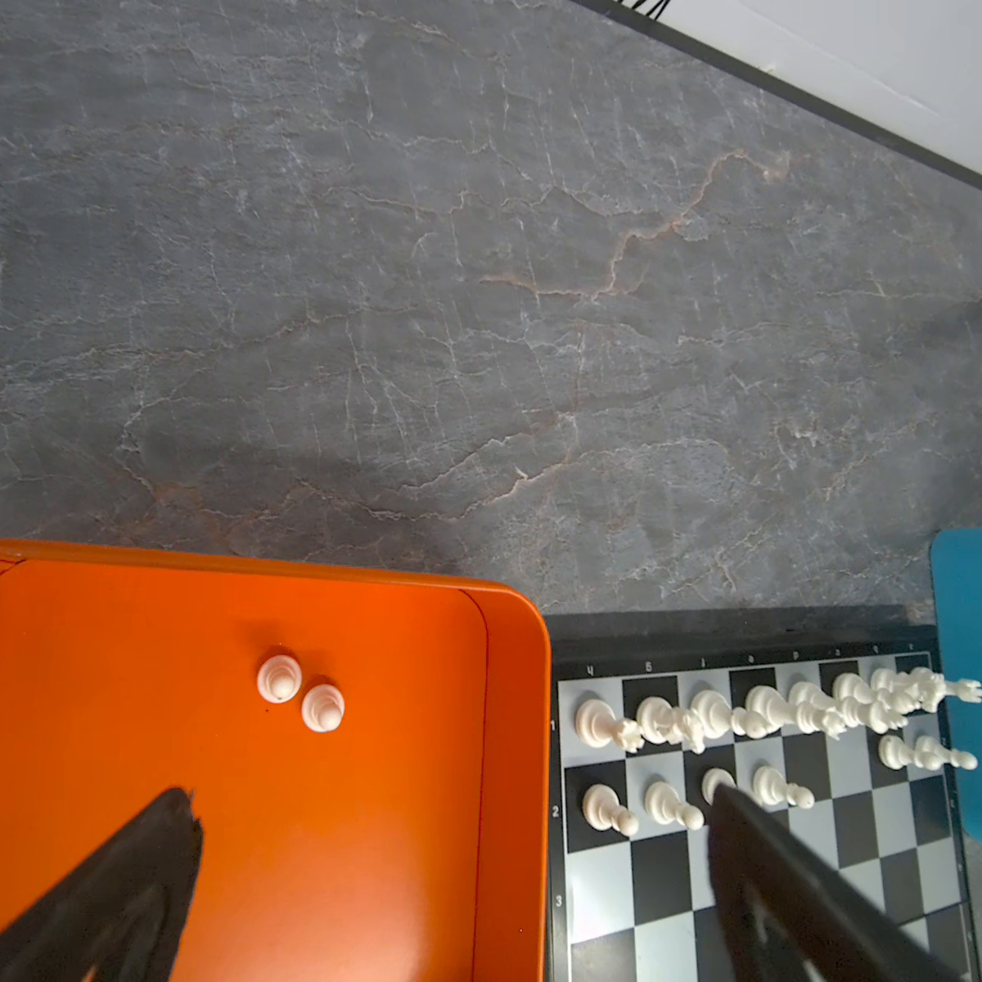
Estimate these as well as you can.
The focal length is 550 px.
Question: To get the orange tray near (59, 683) out of the picture by the longest sideways route, do I slide it left or right?
Answer: Right

Question: If the camera turned toward the orange tray near (59, 683) and badly overshot, from which edge of the view would the orange tray near (59, 683) leave, left or right?
Answer: Right

